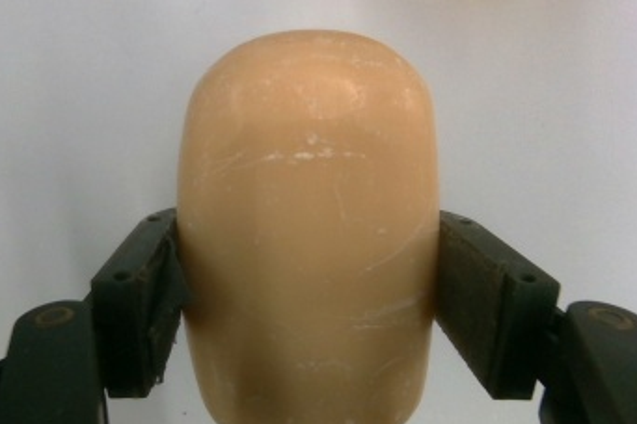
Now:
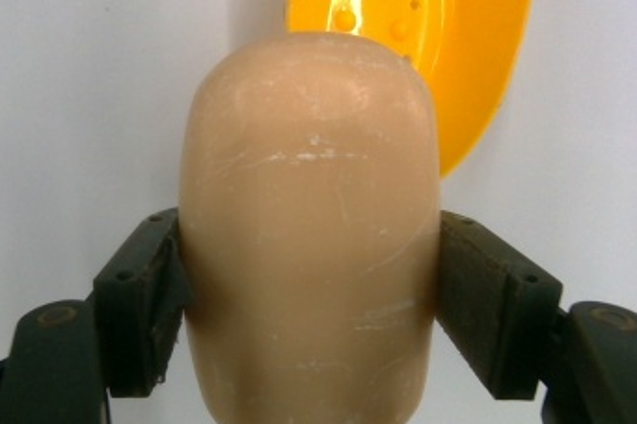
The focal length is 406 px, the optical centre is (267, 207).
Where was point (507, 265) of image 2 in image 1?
on the gripper
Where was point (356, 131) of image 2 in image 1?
moved
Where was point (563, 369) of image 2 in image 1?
on the gripper
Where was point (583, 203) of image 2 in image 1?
out of view
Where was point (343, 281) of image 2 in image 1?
moved
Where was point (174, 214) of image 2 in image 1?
on the gripper
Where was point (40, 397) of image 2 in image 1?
on the gripper
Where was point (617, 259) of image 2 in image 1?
out of view
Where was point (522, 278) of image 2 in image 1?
on the gripper
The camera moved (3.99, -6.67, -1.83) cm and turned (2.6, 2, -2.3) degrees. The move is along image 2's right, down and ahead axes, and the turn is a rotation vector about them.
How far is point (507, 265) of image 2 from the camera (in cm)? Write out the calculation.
In image 1: it moves with the camera, so can't triangulate
Depth by eye ≈ 7.3 cm
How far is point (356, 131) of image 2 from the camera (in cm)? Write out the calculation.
In image 1: it moved, so can't triangulate
Depth by eye ≈ 7.8 cm
